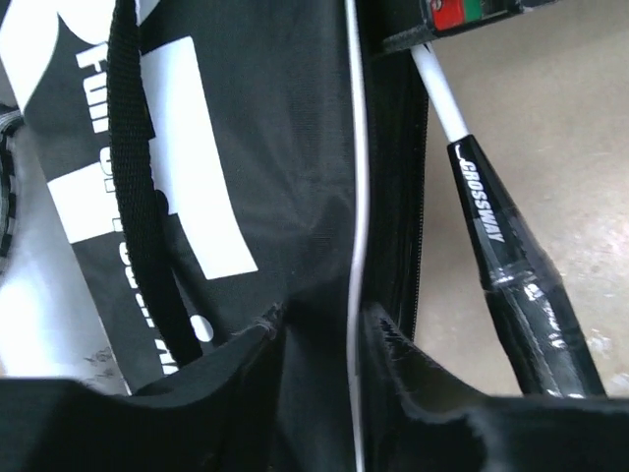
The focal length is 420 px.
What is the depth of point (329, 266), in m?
0.14
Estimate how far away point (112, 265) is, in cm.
17.3
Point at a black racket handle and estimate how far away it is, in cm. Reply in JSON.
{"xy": [532, 314], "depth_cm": 12.6}
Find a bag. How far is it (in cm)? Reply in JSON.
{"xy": [307, 392], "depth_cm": 15.0}
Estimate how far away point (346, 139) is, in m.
0.13
